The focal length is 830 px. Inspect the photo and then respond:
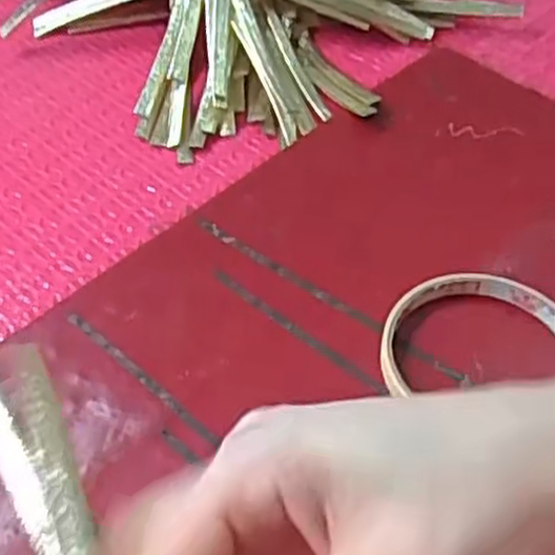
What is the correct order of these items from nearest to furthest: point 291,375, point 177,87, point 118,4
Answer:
point 291,375
point 177,87
point 118,4

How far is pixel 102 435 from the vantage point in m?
0.329

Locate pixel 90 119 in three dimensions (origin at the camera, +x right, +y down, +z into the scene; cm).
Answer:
(-11.1, -9.4, 48.6)

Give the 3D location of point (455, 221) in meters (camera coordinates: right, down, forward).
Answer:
(0.085, -0.027, 0.397)

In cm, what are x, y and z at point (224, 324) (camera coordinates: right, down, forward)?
(-2.3, 2.1, 36.2)

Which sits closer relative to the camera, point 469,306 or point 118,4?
point 469,306

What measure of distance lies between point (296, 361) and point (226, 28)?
0.230 metres

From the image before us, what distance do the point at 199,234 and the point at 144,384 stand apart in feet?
0.279

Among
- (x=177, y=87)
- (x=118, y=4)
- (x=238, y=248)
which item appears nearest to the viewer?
(x=238, y=248)

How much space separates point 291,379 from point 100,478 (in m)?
0.086

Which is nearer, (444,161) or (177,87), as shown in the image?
(444,161)

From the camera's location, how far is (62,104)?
0.496m

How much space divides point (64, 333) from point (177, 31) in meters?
0.223

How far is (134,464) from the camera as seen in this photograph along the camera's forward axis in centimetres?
32.0

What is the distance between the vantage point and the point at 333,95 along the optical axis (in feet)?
1.585

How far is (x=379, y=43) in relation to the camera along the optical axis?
1.735ft

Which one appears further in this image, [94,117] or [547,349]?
[94,117]

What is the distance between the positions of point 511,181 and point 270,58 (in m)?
0.160

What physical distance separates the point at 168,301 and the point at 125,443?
0.235 ft

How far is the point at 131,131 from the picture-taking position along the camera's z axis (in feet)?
1.559

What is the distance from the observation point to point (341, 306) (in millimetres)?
371

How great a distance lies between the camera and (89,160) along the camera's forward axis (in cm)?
46.4

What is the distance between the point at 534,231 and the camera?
39.7cm
